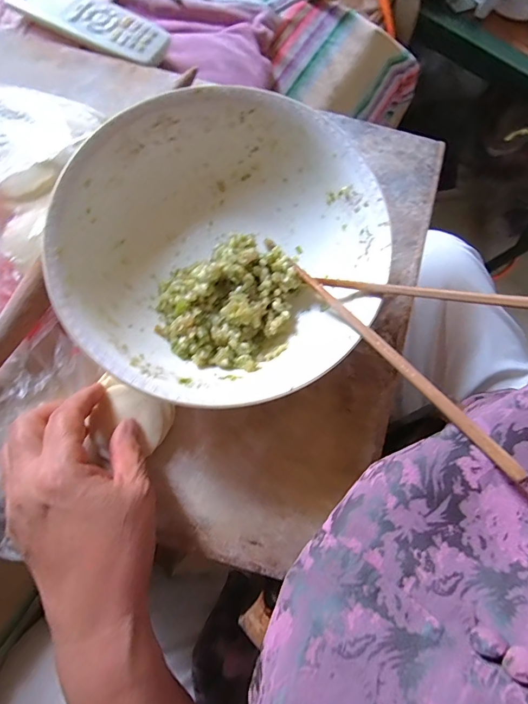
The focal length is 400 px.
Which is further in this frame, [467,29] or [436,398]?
[467,29]

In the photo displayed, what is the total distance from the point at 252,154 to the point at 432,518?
0.28m

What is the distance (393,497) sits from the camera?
18.2 cm

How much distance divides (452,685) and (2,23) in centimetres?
61.9

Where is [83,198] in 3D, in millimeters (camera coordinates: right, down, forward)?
(-125, -107, 275)

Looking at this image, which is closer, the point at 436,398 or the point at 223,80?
the point at 436,398

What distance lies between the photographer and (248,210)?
33.1 centimetres

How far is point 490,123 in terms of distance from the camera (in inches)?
33.81

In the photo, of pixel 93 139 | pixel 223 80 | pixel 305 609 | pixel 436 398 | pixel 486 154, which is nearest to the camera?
pixel 305 609

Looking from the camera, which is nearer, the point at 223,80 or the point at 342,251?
the point at 342,251

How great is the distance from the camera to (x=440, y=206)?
967mm

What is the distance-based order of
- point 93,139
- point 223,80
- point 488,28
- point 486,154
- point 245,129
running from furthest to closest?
point 486,154, point 488,28, point 223,80, point 245,129, point 93,139

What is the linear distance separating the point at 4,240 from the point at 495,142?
100.7 centimetres

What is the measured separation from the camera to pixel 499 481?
17.8 cm

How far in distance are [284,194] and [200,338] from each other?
0.452ft

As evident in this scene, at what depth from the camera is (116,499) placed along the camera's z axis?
22.0 cm

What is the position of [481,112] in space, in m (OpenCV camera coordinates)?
(0.459, -0.506, 0.839)

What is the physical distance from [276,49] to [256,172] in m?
0.24

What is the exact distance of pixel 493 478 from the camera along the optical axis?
0.18m

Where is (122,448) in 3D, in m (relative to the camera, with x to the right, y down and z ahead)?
(-0.091, 0.062, 0.256)

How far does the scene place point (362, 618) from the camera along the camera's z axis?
16.8cm

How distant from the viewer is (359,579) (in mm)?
175

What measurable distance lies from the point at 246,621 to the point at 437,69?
977 millimetres
